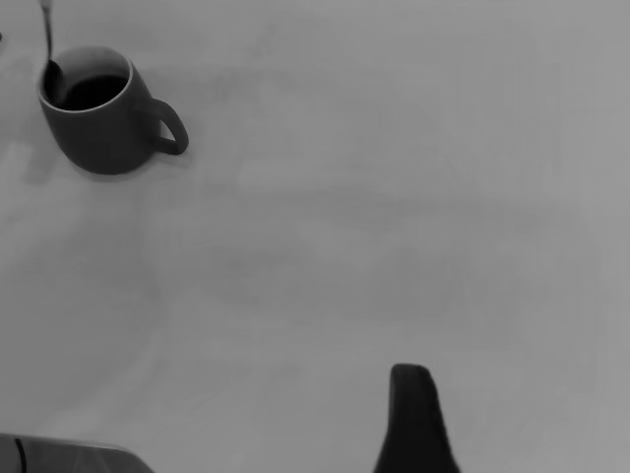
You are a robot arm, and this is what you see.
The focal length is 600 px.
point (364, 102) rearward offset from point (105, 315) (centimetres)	12
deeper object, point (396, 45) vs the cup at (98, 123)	point (396, 45)
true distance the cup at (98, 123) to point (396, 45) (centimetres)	33
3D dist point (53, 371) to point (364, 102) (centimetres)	39
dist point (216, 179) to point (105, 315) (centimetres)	16
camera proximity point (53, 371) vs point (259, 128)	point (53, 371)
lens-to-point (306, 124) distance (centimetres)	61
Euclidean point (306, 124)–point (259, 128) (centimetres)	5
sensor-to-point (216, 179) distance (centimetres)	57
